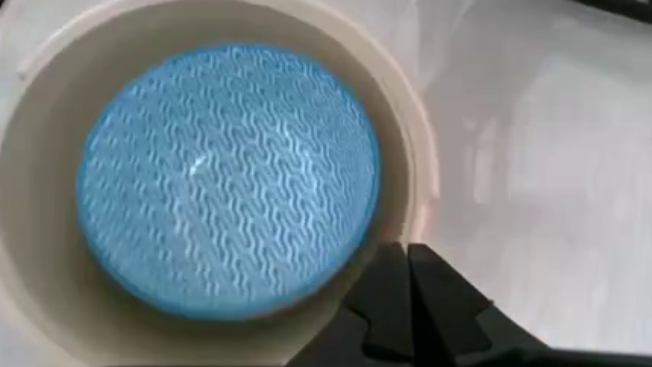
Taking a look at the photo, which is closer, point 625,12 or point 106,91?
point 106,91

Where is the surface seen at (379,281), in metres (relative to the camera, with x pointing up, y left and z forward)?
(-0.017, -0.009, 0.083)

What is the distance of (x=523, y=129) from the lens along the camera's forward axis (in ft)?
1.023

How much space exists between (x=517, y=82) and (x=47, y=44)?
273 millimetres

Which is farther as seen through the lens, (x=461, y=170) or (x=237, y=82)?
(x=461, y=170)

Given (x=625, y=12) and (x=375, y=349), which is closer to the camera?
(x=375, y=349)

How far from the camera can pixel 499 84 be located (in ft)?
1.059

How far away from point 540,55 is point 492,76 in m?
0.044

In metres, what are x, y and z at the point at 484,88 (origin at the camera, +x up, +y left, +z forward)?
(0.062, -0.104, 0.319)

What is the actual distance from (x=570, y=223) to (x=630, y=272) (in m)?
0.043

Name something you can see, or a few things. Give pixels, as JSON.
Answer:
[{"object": "blue bowl", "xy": [229, 181]}, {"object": "cream bowl", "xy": [426, 149]}]

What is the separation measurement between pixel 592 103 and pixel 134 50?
0.935ft

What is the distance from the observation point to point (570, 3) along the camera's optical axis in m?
0.356

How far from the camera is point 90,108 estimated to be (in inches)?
9.41

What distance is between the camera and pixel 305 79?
0.704 feet

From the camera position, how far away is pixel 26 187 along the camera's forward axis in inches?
8.36

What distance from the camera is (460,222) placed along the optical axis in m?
0.284

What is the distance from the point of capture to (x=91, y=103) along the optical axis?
23.9 centimetres
